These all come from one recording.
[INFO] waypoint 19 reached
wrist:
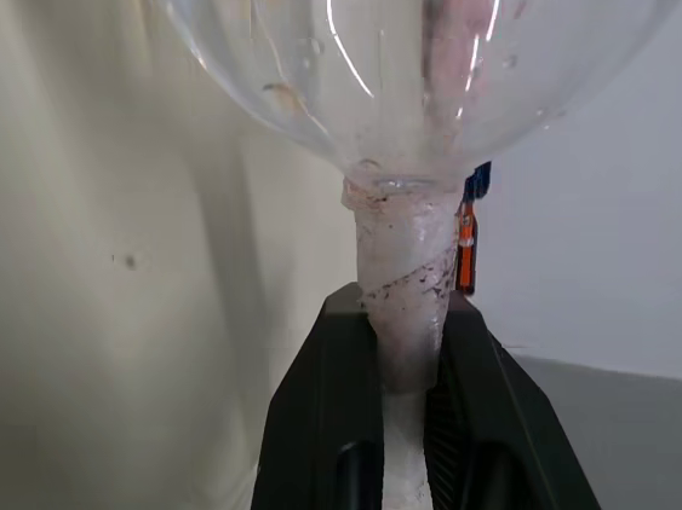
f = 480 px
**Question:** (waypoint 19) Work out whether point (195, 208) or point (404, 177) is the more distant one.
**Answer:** point (195, 208)

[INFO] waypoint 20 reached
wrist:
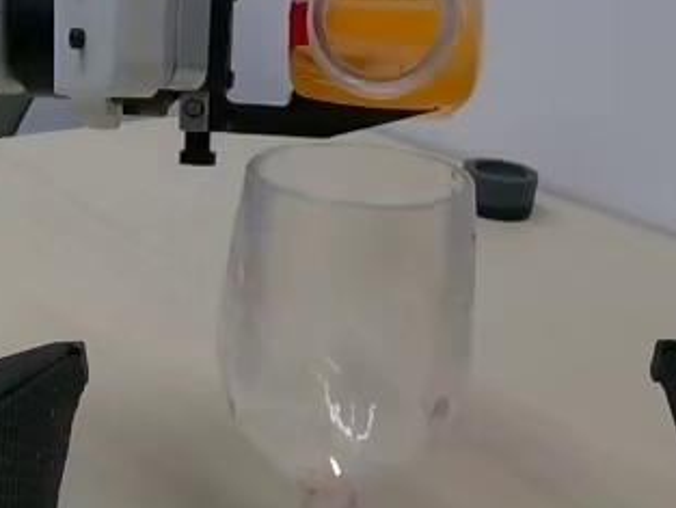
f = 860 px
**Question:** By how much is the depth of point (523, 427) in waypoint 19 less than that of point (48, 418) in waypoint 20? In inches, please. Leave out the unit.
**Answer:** 1.1

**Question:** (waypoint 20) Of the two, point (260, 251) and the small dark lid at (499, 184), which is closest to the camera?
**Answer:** point (260, 251)

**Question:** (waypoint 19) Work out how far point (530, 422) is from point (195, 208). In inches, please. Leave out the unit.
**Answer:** 2.8

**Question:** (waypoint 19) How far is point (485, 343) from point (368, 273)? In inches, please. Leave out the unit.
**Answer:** 0.8

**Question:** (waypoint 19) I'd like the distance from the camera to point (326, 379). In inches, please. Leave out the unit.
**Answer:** 2.5

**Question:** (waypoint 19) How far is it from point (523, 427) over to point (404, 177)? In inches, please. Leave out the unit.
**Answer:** 1.4

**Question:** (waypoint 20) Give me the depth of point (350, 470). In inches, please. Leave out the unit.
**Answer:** 8.8

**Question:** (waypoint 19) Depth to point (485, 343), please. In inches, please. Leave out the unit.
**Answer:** 2.8

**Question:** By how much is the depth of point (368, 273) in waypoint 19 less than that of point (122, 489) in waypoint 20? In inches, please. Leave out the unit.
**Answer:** 11.0

